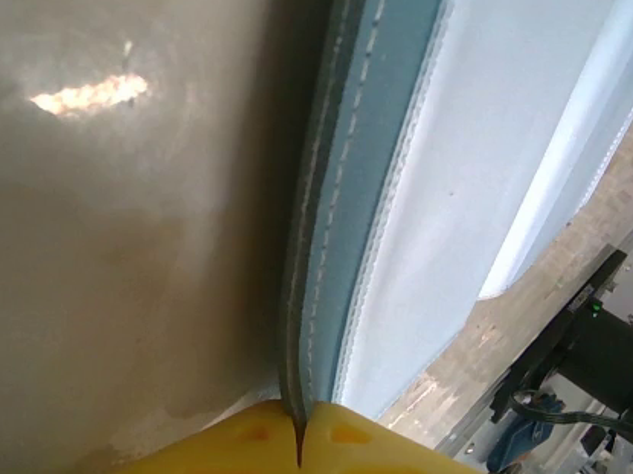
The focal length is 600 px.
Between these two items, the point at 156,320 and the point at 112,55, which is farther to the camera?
the point at 156,320

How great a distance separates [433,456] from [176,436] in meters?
0.040

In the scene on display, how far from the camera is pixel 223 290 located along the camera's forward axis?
3.10 inches

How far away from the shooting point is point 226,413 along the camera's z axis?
101 millimetres

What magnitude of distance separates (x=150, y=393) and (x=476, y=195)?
0.225 feet

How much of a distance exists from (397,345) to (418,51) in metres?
0.072

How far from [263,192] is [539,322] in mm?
357

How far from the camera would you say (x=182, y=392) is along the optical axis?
86 millimetres

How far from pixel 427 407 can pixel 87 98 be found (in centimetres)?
23.7

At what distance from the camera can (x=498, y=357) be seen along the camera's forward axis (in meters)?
0.338

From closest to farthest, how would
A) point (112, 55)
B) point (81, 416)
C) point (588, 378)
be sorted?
point (112, 55) → point (81, 416) → point (588, 378)

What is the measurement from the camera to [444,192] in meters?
0.096

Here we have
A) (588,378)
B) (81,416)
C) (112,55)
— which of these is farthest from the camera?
(588,378)

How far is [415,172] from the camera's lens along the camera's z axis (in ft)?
0.264

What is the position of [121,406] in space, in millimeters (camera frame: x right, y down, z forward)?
(-25, 21, 76)

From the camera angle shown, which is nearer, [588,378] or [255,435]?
[255,435]

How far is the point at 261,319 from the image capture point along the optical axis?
9.1 centimetres

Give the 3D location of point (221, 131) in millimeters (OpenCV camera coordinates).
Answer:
(-10, -11, 61)

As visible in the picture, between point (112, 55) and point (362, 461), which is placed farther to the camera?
point (362, 461)

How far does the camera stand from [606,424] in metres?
0.444

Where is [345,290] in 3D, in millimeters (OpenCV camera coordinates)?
(4, 7, 82)

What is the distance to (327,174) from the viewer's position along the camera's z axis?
6.7cm
